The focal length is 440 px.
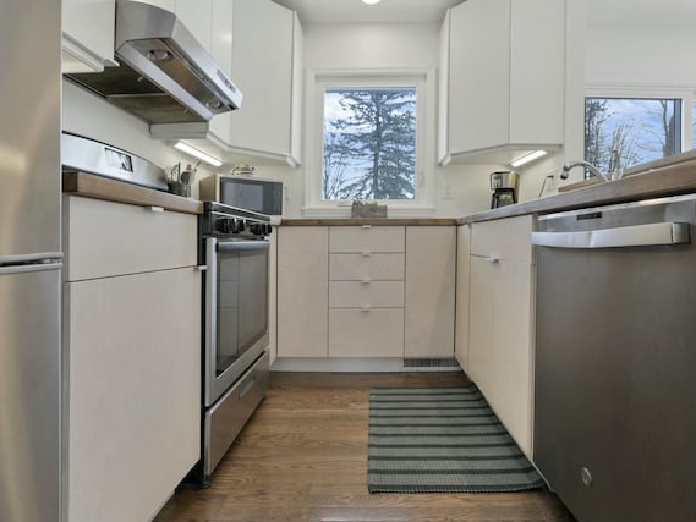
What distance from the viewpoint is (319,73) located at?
10.3 feet

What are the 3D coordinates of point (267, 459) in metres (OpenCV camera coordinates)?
(-0.30, 0.75, 1.64)

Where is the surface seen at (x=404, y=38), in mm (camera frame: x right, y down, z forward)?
(403, -1590, 3108)

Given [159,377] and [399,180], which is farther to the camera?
[399,180]

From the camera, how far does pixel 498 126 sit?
2.55 metres

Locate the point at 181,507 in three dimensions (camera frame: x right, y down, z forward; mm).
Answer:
(-513, 763, 1347)

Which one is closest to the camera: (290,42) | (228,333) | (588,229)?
(588,229)

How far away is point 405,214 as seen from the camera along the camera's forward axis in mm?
3149

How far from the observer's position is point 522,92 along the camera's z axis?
2.49 m

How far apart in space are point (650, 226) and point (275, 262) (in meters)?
2.07

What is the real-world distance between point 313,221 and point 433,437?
1.38 metres

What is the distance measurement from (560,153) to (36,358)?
2.61 meters

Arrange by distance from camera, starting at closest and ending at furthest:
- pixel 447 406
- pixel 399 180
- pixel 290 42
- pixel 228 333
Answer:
pixel 228 333
pixel 447 406
pixel 290 42
pixel 399 180

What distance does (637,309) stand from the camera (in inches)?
33.9

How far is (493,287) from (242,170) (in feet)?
5.38

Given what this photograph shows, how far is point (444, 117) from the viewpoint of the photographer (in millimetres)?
2874

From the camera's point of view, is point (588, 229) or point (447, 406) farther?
point (447, 406)

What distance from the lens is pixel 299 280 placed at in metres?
2.65

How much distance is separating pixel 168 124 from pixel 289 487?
1.70 meters

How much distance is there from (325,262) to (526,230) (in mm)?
1407

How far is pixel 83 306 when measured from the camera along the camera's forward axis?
86cm

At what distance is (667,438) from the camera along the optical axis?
786mm

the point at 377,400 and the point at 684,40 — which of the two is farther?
the point at 684,40
